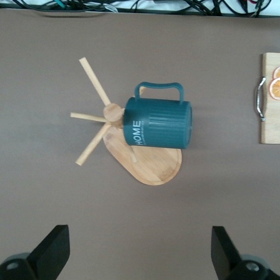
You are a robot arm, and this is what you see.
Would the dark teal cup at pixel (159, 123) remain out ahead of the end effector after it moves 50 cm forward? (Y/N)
N
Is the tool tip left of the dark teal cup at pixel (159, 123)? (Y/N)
Y
